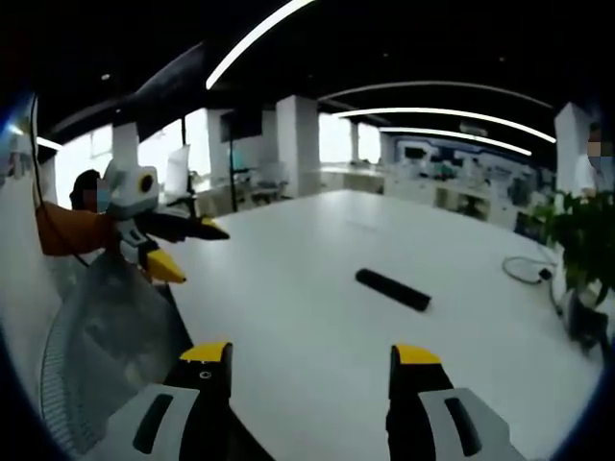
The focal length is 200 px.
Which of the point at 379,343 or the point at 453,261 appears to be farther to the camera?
the point at 453,261

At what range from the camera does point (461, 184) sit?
228.9 centimetres

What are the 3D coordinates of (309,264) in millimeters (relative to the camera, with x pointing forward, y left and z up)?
(440, -1, -41)

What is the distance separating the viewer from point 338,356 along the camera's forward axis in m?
0.23

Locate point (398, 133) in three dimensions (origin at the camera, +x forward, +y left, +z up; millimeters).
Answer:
(4251, -2262, 2847)

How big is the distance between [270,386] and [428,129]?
5400mm

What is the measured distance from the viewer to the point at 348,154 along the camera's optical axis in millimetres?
4752

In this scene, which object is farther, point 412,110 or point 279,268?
point 412,110

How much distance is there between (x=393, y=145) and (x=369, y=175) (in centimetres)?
222.8

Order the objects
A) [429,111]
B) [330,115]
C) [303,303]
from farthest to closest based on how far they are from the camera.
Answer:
[330,115], [429,111], [303,303]

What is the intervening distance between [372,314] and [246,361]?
19.6 cm

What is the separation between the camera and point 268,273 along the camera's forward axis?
1.339 ft

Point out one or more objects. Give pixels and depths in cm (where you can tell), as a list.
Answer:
- remote control [393, 290]: 33.0 cm
- sleeve [67, 233]

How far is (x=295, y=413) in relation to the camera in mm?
155

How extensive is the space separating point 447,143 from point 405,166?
4.561 feet

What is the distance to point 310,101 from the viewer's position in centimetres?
352.6

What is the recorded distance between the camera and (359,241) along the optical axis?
21.50 inches

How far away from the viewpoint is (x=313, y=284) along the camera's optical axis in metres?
0.37
